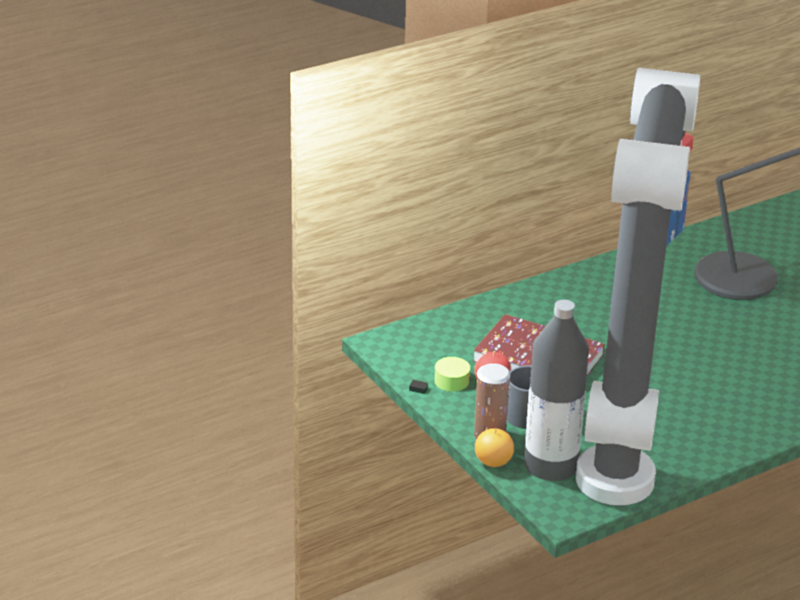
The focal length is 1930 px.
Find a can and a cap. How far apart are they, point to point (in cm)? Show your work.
Can: pixel (491, 399), depth ≈ 313.4 cm
Cap: pixel (452, 374), depth ≈ 330.5 cm
Offset in the image plane ≈ 6.8 cm
Depth offset = 330.5 - 313.4 = 17.1 cm
Total distance = √(offset in the image plane² + depth offset²) = √(6.8² + 17.1²) = 18.4 cm
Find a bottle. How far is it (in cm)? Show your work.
Location: (556, 397)
Opposite edges: (530, 388), (584, 392)
Size in the image = √((584 - 530)² + (392 - 388)²) = 54 px
Real size ≈ 8.5 cm
Distance = focal length × real size / size in the image = 1930 × 8.5 / 54 = 303.8 cm
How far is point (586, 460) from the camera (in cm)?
310.7
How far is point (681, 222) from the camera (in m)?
3.43
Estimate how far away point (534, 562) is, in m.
4.10
